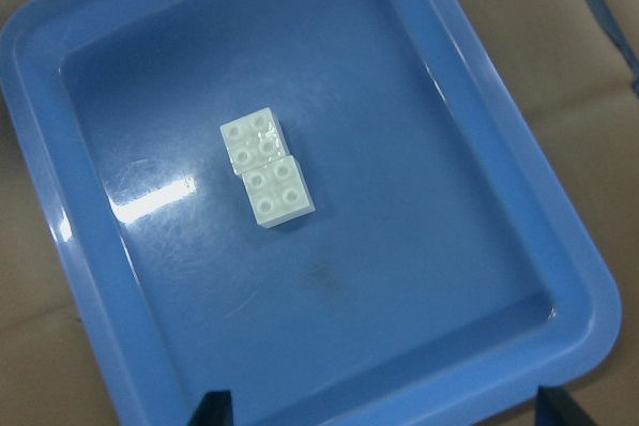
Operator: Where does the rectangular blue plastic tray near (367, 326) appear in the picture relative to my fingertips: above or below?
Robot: above
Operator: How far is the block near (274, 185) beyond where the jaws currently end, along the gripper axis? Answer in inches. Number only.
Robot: 5.9
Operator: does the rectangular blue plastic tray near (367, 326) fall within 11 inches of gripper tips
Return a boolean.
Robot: true
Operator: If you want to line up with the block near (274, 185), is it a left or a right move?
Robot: left
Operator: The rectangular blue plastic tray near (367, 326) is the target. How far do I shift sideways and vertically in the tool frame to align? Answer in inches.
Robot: right 0.1, then down 0.9
